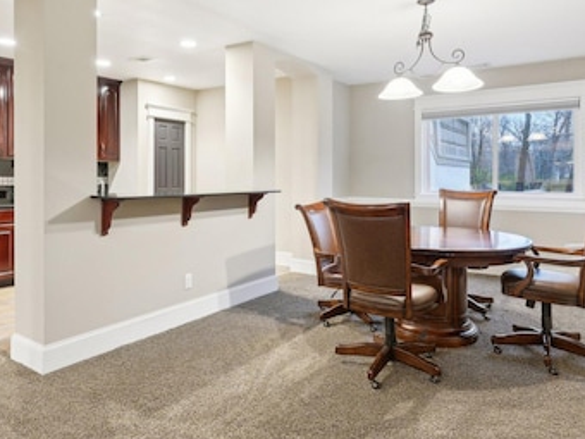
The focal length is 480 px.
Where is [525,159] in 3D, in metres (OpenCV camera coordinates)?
(2.65, -0.71, 5.61)

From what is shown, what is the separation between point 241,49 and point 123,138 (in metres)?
2.62

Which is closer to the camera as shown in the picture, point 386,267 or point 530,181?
point 386,267

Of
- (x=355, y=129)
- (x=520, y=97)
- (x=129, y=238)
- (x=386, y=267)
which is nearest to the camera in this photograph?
(x=386, y=267)

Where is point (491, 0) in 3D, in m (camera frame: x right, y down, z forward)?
(1.43, -1.59, 3.43)

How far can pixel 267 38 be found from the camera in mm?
4317

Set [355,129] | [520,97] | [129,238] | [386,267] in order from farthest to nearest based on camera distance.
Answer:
1. [355,129]
2. [520,97]
3. [129,238]
4. [386,267]

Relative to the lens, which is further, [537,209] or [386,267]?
[537,209]

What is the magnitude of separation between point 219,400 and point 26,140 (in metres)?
1.85

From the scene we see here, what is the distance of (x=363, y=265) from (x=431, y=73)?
148 inches

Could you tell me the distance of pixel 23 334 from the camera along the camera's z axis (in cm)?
293

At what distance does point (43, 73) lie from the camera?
2.66 metres

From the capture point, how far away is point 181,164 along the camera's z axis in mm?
6867

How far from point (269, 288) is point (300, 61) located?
2376 millimetres

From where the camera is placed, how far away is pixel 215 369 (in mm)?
2925

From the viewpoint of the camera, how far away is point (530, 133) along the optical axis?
18.2 ft

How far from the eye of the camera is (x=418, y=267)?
10.0ft

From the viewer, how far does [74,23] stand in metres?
2.78

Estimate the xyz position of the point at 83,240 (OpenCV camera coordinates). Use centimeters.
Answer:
(-131, 12, 297)

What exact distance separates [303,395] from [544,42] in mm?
3993

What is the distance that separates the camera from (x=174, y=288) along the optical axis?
3.69 m

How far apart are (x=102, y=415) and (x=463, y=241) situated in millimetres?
2362

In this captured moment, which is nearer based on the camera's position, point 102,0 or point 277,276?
point 102,0
